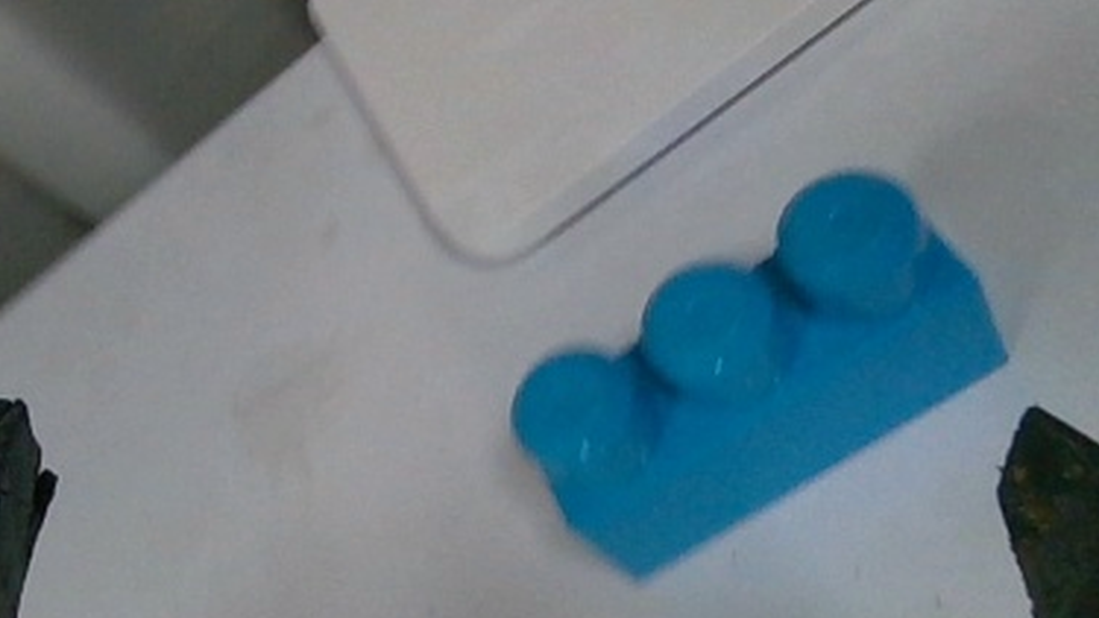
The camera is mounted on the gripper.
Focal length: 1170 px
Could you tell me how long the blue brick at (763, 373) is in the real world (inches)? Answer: 3.8 in
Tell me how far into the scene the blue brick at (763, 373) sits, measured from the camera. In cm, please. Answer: 23.4 cm
